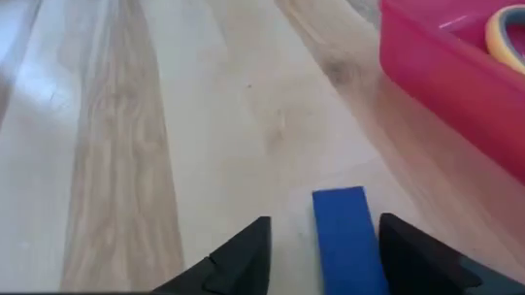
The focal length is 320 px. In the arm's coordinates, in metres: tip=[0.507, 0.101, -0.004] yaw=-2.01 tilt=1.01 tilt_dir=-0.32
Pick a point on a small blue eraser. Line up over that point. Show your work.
Small blue eraser: pixel (347, 257)
Going straight down, the gripper lands at: (322, 229)
Offset right in the picture ≈ 0.008 m
Offset up in the picture ≈ -0.014 m
Picture right, in the arm's axes = (cos(yaw), sin(yaw)) = (cos(-2.01), sin(-2.01)) = (-0.425, -0.905)
Picture up, in the arm's axes = (-sin(yaw), cos(yaw)) = (0.905, -0.425)
Move = offset right × picture right + offset up × picture up = 0.008 × (-0.425, -0.905) + (-0.014) × (0.905, -0.425) = (-0.016, -0.001) m
New position = tip + move = (0.507, 0.101) + (-0.016, -0.001) = (0.491, 0.100) m
Distance to move = √((-0.016)² + (-0.001)²) = 0.016 m
Lined up to begin with (within 0.02 m)? 0.016 < 0.02, so yes
